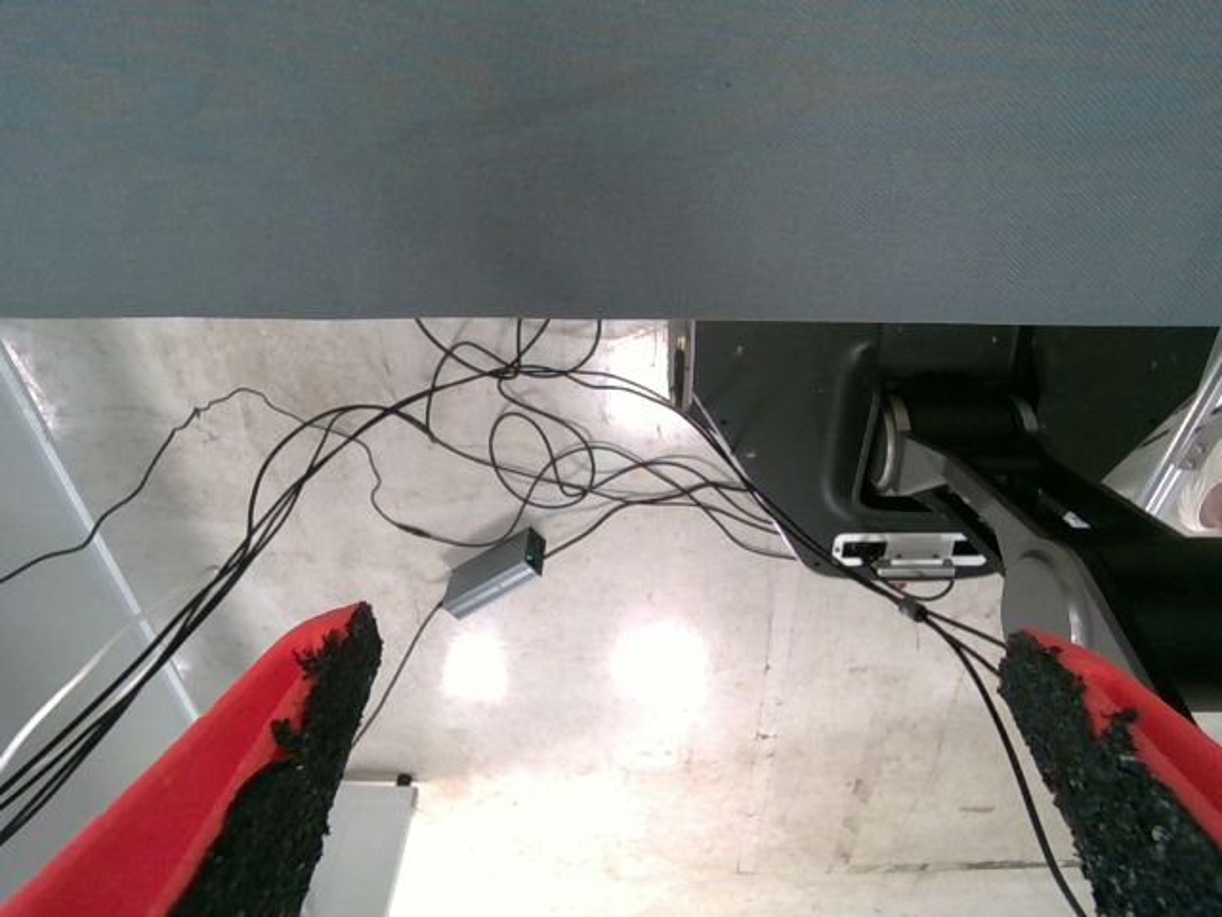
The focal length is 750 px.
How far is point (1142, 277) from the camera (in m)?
0.21
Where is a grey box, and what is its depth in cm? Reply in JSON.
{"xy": [493, 570], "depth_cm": 138.5}
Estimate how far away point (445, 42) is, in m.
0.18
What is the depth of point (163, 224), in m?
0.20
